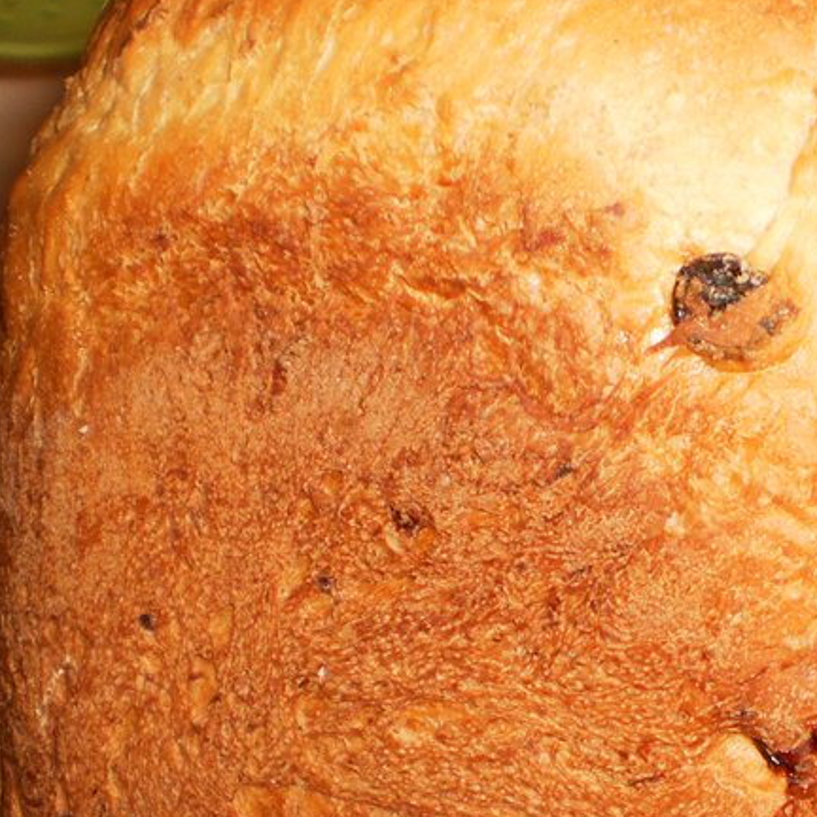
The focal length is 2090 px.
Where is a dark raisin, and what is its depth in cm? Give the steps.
Position in the image: (730, 312)
Opposite edges: (672, 280), (795, 347)
Apparent size = √((795 - 672)² + (347 - 280)²) = 140 px
Physical size ≈ 1.6 cm
Distance from the camera = focal length × physical size / apparent size = 2090 × 1.6 / 140 = 23.9 cm
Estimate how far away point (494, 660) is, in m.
0.259
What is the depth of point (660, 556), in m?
0.247
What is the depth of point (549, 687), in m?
0.256
